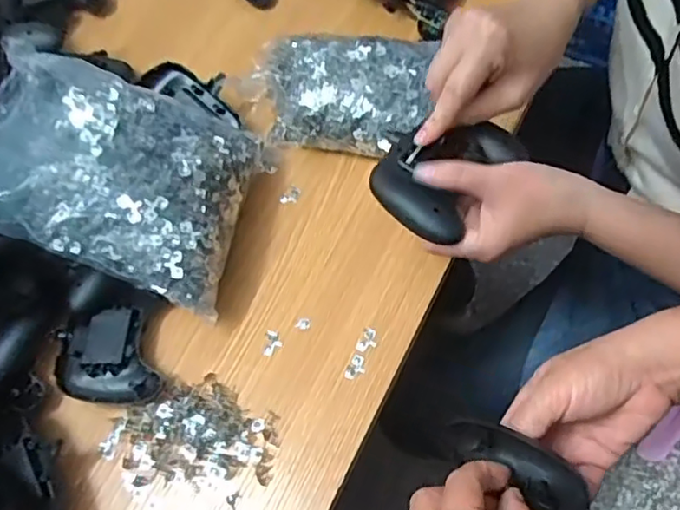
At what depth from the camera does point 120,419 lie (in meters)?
0.533

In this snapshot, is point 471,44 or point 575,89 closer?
point 471,44

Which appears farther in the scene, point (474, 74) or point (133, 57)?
point (133, 57)

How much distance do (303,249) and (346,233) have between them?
4.3 cm

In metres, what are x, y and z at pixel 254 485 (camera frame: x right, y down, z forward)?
(-0.068, 0.187, 0.482)

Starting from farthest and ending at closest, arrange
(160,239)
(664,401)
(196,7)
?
(196,7), (160,239), (664,401)

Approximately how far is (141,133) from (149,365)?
7.54 inches

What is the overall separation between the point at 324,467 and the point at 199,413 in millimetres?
115

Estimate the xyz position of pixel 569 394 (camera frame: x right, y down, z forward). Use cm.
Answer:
(13.1, 7.9, 32.3)

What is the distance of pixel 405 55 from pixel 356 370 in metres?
0.298

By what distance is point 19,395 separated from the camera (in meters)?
0.544

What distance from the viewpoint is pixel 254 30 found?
2.369ft

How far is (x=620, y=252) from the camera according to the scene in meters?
0.457

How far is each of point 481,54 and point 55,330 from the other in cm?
42.2

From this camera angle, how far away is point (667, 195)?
59.3 centimetres

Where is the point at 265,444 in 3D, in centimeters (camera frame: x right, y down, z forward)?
(-6.0, 15.8, 49.6)

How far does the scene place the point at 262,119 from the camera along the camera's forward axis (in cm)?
64.0

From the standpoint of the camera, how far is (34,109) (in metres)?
0.559

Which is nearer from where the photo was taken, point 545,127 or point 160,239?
point 160,239

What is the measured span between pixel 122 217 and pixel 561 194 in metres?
0.337

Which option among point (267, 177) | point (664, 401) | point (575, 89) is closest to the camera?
point (664, 401)

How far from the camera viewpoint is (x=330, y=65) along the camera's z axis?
1.948ft

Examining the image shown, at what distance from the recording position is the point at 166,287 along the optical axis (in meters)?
0.525
